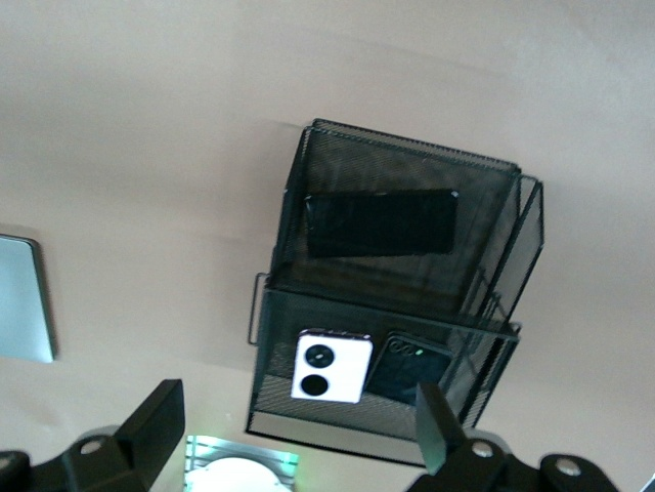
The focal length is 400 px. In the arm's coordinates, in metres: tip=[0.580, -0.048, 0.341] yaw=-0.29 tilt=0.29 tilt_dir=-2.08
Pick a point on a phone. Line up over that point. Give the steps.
Phone: pixel (410, 359)
Where the gripper would land: (333, 201)
Error right in the picture ≈ 0.083 m
Error up in the picture ≈ -0.152 m
Picture right, in the arm's axes = (cos(yaw), sin(yaw)) = (cos(-0.29), sin(-0.29)) = (0.958, -0.286)
Picture up, in the arm's axes = (-sin(yaw), cos(yaw)) = (0.286, 0.958)
Move = error right · picture right + error up · picture up = 0.083 · (0.958, -0.286) + (-0.152) · (0.286, 0.958) = (0.036, -0.169) m
Target = tip + move = (0.580, -0.048) + (0.036, -0.169) = (0.616, -0.217) m
Length of the move = √(0.036² + (-0.169)²) = 0.173 m
Already lined up (within 0.02 m)? 0.173 ≥ 0.02, so no
